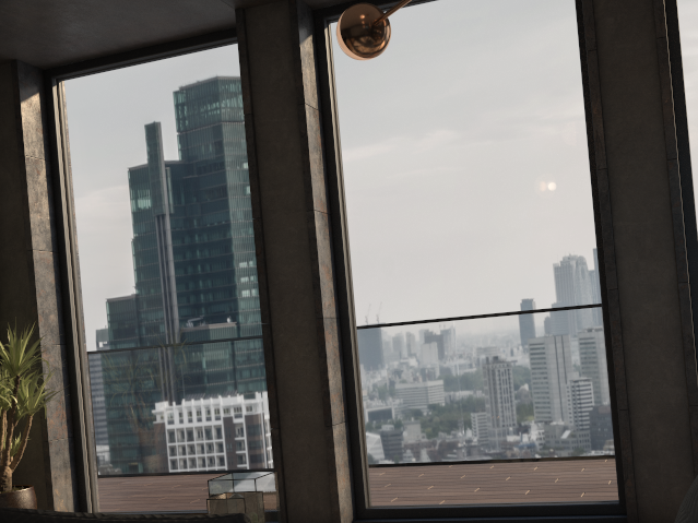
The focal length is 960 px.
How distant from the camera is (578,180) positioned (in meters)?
5.21

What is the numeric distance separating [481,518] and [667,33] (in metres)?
2.72

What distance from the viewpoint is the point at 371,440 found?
5.52m

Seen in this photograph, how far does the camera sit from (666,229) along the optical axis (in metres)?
4.78

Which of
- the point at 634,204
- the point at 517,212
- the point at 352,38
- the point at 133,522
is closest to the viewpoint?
the point at 133,522

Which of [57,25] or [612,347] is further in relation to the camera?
[57,25]

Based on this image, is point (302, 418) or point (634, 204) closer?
point (634, 204)

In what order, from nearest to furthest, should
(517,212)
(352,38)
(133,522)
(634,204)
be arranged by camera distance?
1. (133,522)
2. (352,38)
3. (634,204)
4. (517,212)

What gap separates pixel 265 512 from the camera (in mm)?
3501

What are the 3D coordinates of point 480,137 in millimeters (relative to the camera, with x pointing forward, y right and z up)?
(5406, 722, 681)

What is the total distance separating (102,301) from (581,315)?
3019 mm

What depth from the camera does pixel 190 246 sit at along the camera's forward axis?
600 cm

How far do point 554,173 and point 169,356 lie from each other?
8.47 feet

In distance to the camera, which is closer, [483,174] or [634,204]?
[634,204]

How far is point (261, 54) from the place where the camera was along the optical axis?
220 inches

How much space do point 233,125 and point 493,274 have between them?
6.06 feet

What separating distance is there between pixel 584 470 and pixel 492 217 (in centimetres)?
146

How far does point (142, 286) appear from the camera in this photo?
20.0 feet

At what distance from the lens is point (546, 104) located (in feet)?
17.4

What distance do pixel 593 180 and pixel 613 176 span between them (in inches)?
10.1

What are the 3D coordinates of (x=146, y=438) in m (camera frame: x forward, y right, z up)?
(6.03, -1.28, -1.12)

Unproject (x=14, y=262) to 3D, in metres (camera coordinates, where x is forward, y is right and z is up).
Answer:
(6.12, -2.12, -0.01)

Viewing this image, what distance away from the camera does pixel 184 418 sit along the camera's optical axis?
19.5 ft
